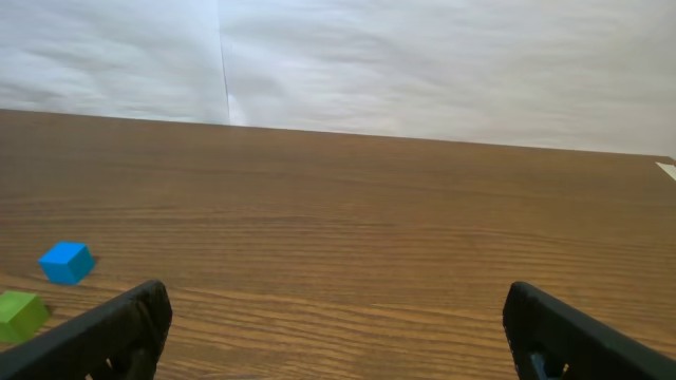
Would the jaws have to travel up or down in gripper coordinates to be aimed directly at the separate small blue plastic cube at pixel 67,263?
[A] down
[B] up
A
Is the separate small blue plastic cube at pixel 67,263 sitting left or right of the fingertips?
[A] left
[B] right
A
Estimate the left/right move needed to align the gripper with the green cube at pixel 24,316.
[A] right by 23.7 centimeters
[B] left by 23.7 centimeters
B
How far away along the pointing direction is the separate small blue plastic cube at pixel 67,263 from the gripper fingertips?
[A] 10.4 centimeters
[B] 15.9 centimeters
B
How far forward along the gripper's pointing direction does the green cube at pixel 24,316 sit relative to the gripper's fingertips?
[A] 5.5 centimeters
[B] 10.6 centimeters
B
